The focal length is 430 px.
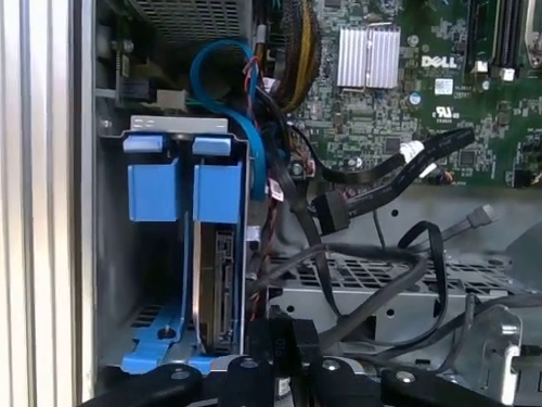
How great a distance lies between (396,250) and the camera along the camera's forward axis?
0.33 m

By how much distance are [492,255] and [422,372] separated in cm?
28.2

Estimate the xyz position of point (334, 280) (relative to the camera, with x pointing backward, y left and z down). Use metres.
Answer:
(-0.281, -0.041, 0.050)

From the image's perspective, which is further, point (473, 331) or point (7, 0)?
point (7, 0)

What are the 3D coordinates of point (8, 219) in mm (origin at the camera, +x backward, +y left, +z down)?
(-348, 223, 14)

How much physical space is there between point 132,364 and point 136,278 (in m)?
0.08

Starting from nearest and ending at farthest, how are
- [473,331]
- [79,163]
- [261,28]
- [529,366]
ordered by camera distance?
1. [79,163]
2. [473,331]
3. [529,366]
4. [261,28]

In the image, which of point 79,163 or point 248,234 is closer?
point 79,163

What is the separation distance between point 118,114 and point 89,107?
0.03 metres

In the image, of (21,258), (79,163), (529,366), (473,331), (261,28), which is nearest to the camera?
(79,163)

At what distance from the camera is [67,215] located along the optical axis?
35.0cm

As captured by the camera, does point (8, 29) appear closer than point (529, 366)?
No

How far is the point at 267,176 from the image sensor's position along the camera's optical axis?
246mm

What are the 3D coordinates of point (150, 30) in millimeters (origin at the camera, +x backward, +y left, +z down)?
(-219, 63, -90)

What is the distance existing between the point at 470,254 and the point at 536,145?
0.10 meters

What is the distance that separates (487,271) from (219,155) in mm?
240

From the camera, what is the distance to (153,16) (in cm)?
20.4

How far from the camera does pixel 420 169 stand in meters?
0.33

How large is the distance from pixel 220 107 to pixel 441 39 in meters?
0.18

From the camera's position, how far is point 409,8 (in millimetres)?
319

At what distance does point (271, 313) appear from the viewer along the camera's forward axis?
0.851ft

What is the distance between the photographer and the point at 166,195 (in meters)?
0.19

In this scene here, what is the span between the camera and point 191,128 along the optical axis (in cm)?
19.1
